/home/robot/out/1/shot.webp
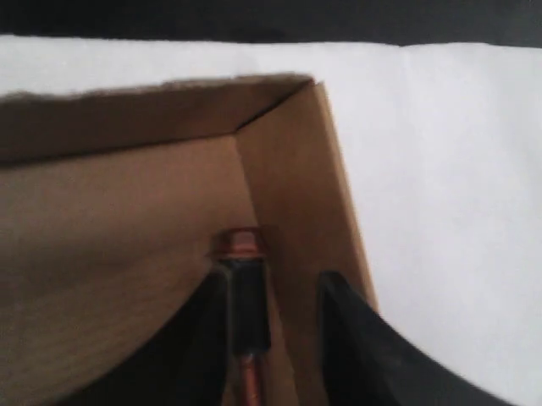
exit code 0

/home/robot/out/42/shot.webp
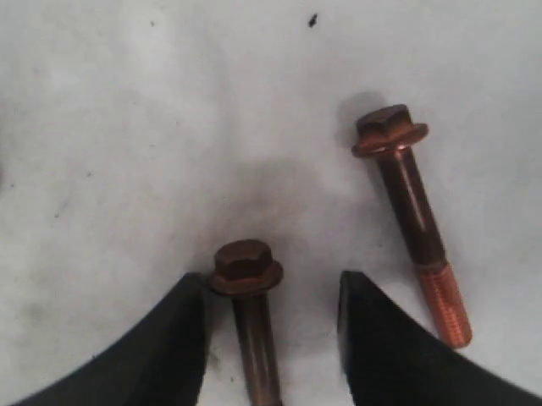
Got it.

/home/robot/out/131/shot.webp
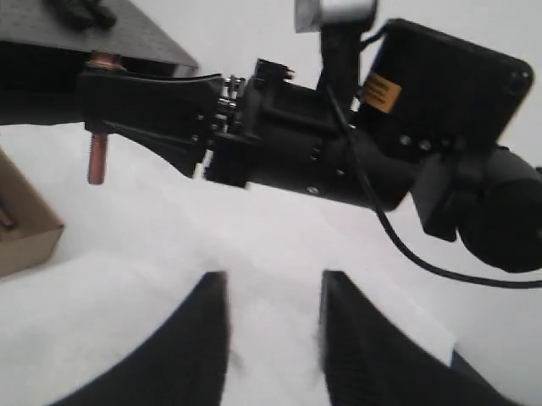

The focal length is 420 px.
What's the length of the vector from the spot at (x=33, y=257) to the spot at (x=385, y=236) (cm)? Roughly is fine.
51 cm
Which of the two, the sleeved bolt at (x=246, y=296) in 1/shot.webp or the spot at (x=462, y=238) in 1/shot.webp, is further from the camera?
the spot at (x=462, y=238) in 1/shot.webp
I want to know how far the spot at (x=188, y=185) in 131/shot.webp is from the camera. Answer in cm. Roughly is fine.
60 cm
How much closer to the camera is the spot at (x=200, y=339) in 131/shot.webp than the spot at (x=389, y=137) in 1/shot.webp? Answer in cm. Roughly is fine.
14 cm
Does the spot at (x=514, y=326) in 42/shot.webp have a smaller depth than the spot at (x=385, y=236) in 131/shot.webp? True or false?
true
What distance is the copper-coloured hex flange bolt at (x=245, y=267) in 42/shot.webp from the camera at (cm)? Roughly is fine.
11 cm
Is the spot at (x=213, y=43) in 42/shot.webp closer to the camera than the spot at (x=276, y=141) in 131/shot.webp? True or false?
true
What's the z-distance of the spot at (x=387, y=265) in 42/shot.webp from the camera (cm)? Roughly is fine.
13 cm
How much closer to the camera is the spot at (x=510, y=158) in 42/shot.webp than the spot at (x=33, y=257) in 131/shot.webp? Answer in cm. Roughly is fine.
23 cm
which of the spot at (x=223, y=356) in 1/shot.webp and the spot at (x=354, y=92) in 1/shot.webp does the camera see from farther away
the spot at (x=354, y=92) in 1/shot.webp
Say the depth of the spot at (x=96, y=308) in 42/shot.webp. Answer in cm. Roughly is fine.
12 cm
